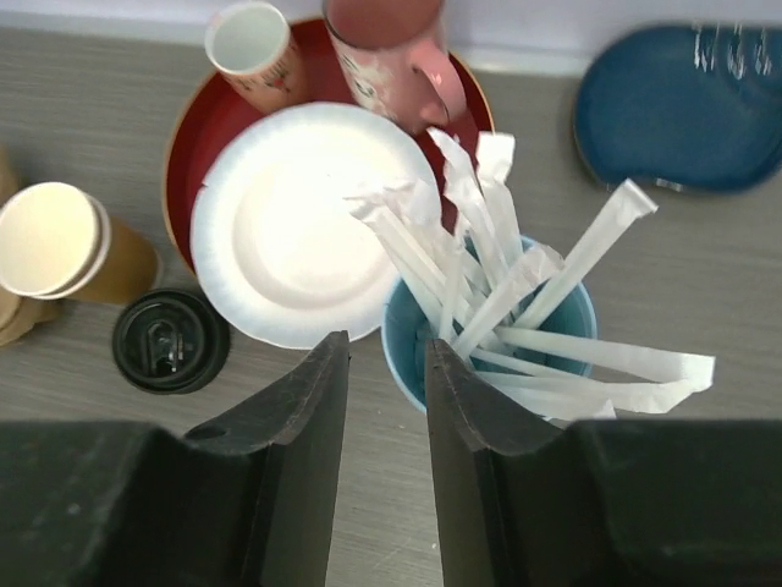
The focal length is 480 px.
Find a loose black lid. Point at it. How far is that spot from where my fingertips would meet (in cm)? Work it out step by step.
Where the fingertips would meet: at (383, 350), depth ≈ 14.9 cm
Loose black lid: at (172, 341), depth ≈ 38.5 cm
Forward = object depth - fingertip depth = 38.5 - 14.9 = 23.6 cm
Right of the fingertips ≈ -17.5 cm
Down from the fingertips ≈ 2.1 cm
Total distance = sqrt(forward^2 + right^2 + down^2) = sqrt(23.6^2 + (-17.5)^2 + 2.1^2) = 29.5 cm
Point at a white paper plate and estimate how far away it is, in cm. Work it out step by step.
Pixel: (307, 234)
Opposite edges: (261, 340), (343, 106)
Size in pixels = sqrt((343 - 261)^2 + (340 - 106)^2) = 248 px
Real size ≈ 20.6 cm
Depth = focal length * real size / size in pixels = 480 * 20.6 / 248 = 39.9 cm
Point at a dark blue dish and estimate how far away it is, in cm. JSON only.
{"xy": [684, 110], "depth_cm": 39.4}
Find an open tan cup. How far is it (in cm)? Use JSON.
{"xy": [61, 245], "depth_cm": 34.8}
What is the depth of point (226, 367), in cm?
41.7
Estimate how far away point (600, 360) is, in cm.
21.4
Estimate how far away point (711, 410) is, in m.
0.355
